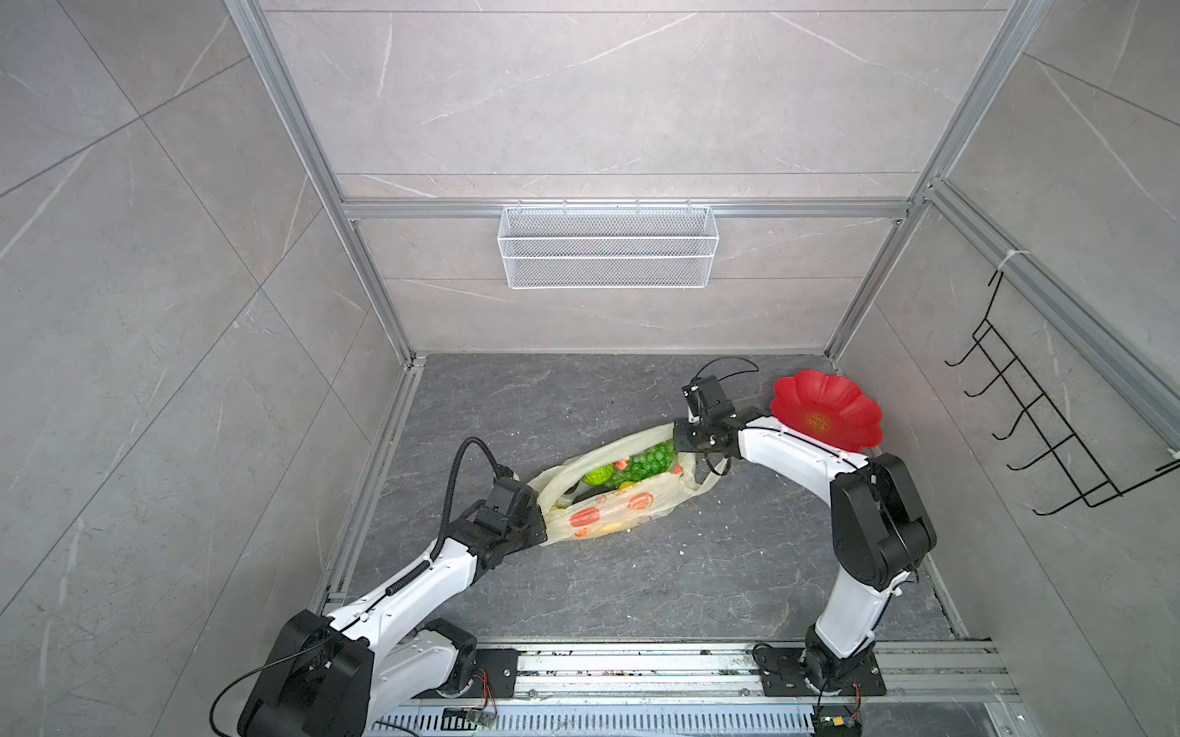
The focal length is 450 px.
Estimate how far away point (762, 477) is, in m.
0.99
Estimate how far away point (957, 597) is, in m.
0.87
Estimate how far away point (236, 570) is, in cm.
69.6
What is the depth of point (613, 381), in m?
1.17
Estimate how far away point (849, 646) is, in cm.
61.5
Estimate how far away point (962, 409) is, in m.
0.86
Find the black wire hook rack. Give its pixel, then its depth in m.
(991, 339), 0.774 m
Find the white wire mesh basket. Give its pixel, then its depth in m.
(554, 253), 0.901 m
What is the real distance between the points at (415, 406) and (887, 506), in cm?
100.5
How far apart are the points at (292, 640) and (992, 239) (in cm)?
111.1
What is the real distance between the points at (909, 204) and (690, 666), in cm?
100.4
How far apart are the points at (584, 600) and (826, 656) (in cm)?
39.9
